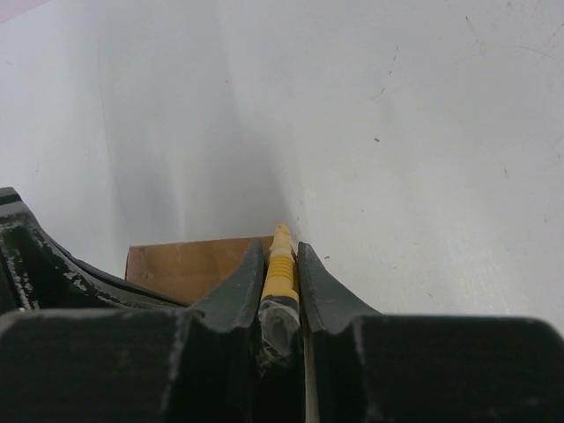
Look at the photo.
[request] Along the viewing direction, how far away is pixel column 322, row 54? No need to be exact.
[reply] 34 cm
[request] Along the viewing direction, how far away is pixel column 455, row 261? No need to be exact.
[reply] 27 cm
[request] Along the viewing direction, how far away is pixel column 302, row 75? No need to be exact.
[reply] 34 cm
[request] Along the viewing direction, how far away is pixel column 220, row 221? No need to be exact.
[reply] 33 cm
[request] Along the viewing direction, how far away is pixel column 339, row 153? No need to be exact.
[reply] 32 cm
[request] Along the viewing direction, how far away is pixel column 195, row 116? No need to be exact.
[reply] 37 cm
